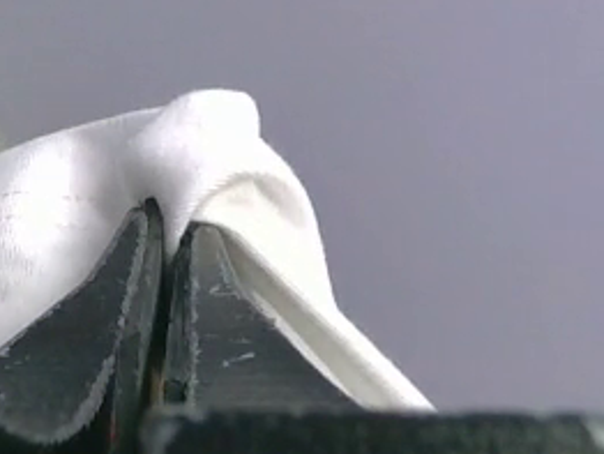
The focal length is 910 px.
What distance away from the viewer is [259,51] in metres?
0.750

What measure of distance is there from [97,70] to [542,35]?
1.221ft

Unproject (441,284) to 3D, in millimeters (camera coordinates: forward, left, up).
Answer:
(915, -135, -54)

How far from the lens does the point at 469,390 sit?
1015 mm

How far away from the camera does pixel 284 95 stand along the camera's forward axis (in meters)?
0.777

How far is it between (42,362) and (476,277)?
84.3cm

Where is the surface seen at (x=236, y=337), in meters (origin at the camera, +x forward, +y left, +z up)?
(0.094, 0.007, -0.011)

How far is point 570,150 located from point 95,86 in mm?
418

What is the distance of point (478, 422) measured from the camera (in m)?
0.035

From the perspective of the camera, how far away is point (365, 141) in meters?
0.805

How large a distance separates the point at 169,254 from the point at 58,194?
0.054m

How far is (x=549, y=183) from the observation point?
82.7cm

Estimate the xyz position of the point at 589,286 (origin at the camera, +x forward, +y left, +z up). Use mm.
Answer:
(907, -273, -55)

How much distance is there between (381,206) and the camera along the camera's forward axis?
0.854m

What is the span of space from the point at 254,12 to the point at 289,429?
0.716 meters

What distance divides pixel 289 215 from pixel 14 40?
2.130 feet

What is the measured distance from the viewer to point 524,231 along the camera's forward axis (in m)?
0.865

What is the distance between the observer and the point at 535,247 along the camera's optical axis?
87.8 cm
